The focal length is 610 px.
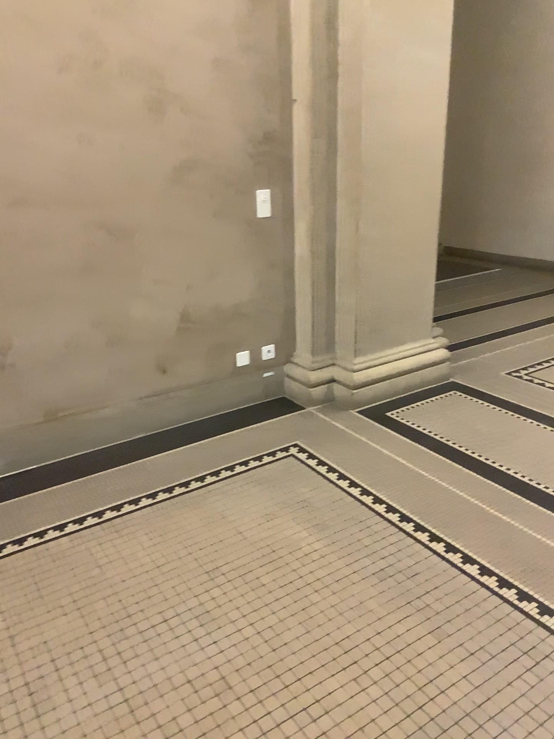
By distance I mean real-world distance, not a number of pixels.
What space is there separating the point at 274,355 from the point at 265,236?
71 cm

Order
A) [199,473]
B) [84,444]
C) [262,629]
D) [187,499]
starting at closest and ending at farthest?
[262,629] < [187,499] < [199,473] < [84,444]

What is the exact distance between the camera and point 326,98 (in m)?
3.21

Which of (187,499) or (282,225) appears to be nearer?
(187,499)

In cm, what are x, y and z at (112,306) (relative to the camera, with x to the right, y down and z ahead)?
(-82, -28, 306)

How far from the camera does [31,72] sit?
101 inches

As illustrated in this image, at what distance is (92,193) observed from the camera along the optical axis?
285 cm

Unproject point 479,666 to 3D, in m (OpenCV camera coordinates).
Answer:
(0.60, 0.90, 1.80)

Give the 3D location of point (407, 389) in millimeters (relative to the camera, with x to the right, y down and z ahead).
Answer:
(803, 174, 3756)

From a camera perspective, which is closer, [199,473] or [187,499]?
[187,499]

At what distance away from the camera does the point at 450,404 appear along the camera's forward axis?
3.58 metres

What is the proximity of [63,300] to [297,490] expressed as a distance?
1417mm

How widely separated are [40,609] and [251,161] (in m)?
2.34

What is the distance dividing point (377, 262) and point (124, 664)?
2.46m

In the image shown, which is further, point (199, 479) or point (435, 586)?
point (199, 479)

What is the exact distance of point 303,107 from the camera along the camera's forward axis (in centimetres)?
325

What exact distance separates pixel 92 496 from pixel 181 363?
93cm

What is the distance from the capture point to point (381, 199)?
3.39 m

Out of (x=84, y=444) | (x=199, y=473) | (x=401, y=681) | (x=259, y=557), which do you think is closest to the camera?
(x=401, y=681)

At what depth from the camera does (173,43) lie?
2865 millimetres

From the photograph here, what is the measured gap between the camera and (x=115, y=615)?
2.04m

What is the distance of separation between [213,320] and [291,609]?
1.77m

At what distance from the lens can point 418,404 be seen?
358 centimetres
